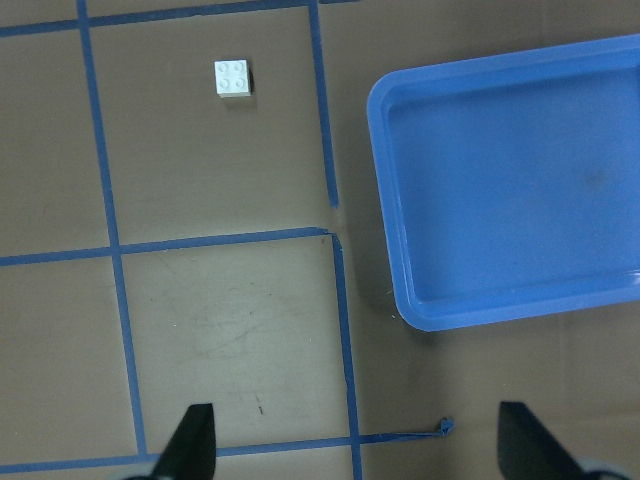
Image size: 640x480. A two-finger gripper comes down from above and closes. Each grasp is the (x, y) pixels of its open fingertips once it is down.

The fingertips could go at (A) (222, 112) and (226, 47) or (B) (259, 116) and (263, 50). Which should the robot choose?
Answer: A

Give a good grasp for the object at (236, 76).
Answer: [[207, 81], [260, 78]]

